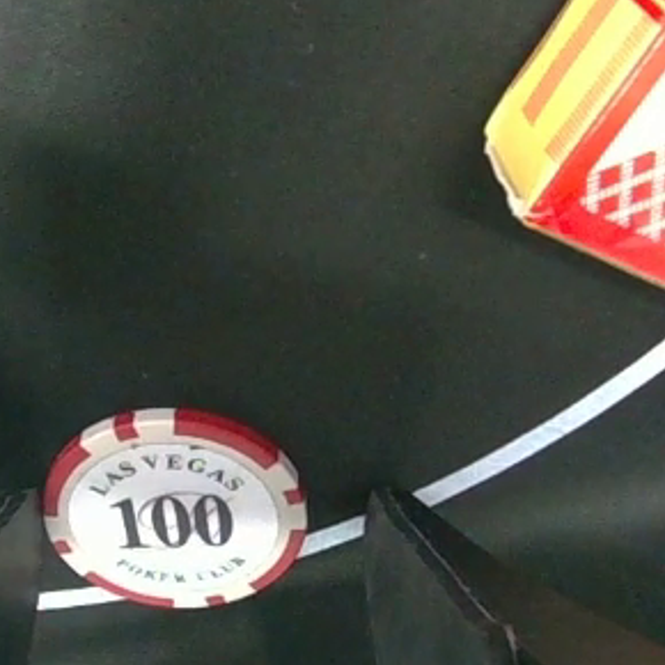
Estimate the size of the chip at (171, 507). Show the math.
Physical size ≈ 3.9 cm
Edges: (44, 507), (306, 507)
Size in pixels = 306 − 44 = 262 px
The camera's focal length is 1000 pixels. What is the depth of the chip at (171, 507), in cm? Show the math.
Depth = focal length × physical size / size in pixels = 1000 × 3.9 / 262 = 14.9 cm
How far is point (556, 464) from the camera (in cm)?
14.4
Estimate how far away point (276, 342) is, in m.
0.133
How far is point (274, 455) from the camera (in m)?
0.142
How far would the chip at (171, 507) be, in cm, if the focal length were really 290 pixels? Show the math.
Depth = focal length × physical size / size in pixels = 290 × 3.9 / 262 = 4.3 cm
